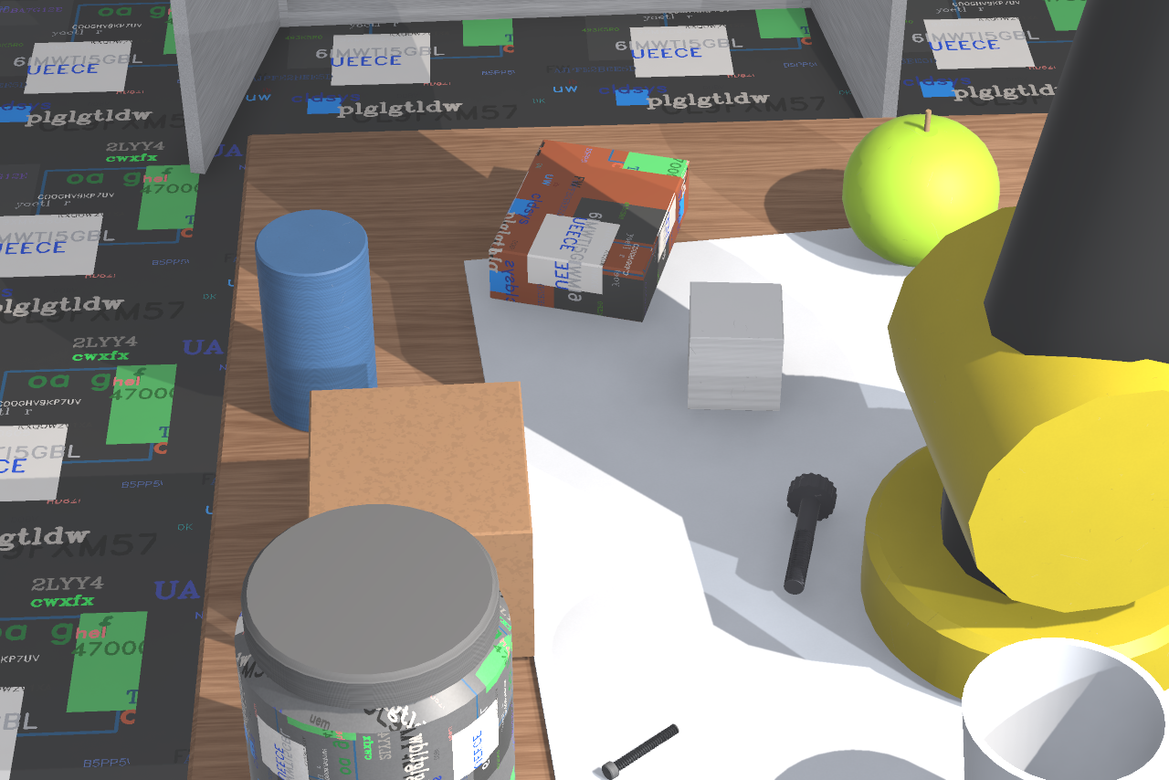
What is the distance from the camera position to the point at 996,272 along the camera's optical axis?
889mm

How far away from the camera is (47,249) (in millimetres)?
2335

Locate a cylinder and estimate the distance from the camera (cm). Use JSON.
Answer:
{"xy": [314, 309], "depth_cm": 102.0}

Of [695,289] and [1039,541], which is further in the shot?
[695,289]

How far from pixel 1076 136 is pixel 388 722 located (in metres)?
0.29

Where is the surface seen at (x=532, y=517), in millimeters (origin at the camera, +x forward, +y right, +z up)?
(1018, -21, -51)

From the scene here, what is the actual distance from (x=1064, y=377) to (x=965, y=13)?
6.078 feet

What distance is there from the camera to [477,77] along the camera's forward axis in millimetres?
2560

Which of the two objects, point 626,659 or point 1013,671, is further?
point 626,659

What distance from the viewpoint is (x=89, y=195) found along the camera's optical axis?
2.40 m

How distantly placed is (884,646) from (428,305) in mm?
280

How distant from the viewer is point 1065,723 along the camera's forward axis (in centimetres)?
86.1

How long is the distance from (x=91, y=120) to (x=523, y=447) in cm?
164.0

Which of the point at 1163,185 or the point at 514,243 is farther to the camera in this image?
the point at 514,243

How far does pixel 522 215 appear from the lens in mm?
1131

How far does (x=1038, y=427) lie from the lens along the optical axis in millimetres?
850

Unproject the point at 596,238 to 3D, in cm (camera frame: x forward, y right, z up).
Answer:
(111.7, 0.5, 6.6)

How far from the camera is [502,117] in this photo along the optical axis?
8.216 ft
